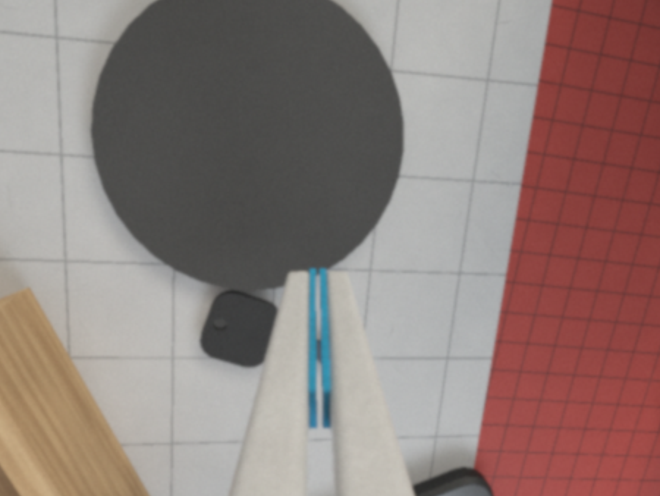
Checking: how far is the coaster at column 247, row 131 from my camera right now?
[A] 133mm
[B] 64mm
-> A
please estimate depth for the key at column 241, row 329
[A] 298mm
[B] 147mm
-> B
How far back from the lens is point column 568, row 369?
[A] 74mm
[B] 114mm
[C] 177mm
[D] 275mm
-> C
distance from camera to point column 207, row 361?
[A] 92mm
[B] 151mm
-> B
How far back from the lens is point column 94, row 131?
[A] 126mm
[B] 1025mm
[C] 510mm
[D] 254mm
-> A
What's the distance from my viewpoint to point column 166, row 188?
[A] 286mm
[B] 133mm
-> B
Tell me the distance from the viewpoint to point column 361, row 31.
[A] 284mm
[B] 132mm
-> B
